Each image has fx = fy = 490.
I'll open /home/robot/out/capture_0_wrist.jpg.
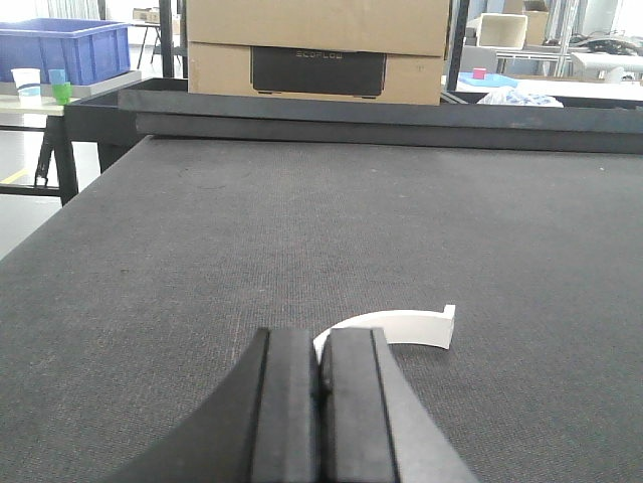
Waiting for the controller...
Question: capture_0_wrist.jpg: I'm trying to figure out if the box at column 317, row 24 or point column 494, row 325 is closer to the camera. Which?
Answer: Point column 494, row 325

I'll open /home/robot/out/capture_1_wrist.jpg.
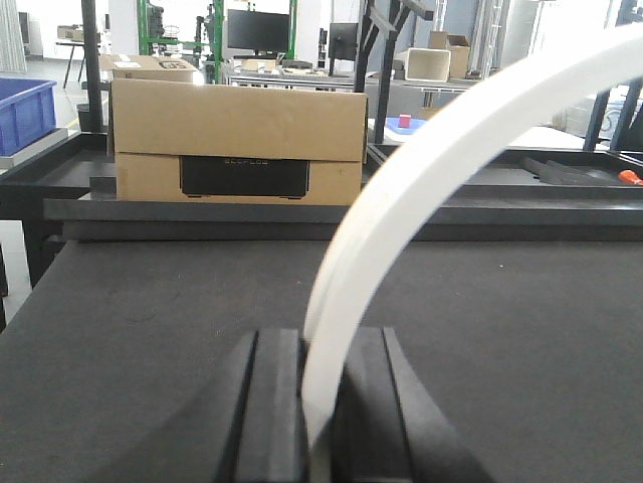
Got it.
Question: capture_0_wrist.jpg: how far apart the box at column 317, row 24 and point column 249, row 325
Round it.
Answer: Around 63cm

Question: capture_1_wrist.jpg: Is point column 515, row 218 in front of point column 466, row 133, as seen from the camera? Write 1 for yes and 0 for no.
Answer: 0

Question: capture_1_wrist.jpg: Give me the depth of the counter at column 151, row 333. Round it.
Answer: Around 66cm

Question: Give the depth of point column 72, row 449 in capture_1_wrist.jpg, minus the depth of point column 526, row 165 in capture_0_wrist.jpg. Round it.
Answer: -35cm

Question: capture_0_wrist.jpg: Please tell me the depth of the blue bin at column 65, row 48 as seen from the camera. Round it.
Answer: Around 135cm

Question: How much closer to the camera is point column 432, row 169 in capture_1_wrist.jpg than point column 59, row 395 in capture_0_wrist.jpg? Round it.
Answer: 23cm

